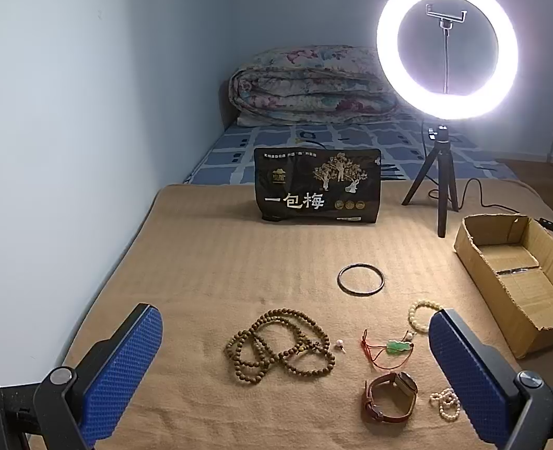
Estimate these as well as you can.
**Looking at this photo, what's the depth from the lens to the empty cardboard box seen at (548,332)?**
26.3cm.

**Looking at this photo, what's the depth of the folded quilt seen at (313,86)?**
121.6cm.

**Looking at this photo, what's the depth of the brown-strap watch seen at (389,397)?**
30.3cm.

